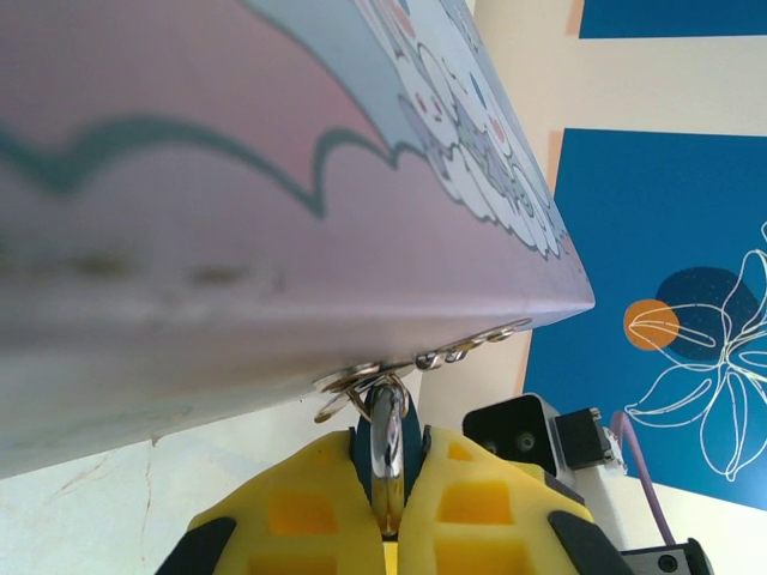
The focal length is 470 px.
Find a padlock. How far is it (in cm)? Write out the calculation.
Pixel: (386, 441)
Opposite edges: (387, 385), (387, 536)
Size in the image = 536 - 385 = 151 px
Actual size ≈ 2.2 cm
Distance = focal length * actual size / size in the image = 470 * 2.2 / 151 = 6.8 cm
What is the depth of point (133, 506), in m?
0.180
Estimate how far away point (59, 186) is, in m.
0.034
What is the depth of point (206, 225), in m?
0.042
